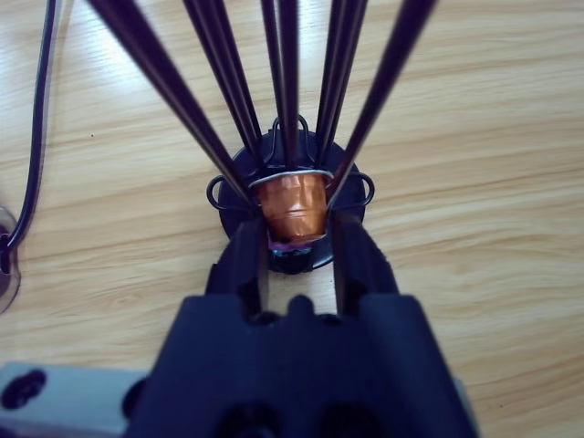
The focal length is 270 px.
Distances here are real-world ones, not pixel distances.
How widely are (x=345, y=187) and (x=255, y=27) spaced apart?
16.2 cm

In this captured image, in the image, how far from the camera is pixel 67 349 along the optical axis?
0.196 m

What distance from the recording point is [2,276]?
0.633 feet

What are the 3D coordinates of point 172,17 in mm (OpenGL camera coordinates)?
(-111, 187, -233)

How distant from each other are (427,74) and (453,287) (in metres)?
0.175

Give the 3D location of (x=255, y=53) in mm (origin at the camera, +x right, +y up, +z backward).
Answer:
(-38, 151, -228)

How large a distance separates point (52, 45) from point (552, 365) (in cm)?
48.7

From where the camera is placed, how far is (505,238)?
0.207 metres

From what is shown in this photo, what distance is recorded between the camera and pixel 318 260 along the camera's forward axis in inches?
7.69

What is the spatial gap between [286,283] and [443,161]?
0.156m

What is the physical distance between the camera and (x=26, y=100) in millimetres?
222

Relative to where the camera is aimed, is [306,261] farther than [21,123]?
No

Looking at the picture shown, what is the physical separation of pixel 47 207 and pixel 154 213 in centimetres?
8.7

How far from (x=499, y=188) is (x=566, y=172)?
6.0 centimetres

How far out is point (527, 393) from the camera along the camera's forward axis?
19.1 centimetres

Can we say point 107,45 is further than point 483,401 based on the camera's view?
Yes

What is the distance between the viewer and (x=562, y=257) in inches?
8.05

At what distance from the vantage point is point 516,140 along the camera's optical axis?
217 mm

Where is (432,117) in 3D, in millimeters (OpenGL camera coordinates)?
(108, 94, -220)

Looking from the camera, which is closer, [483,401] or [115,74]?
[483,401]

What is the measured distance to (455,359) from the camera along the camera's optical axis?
195mm
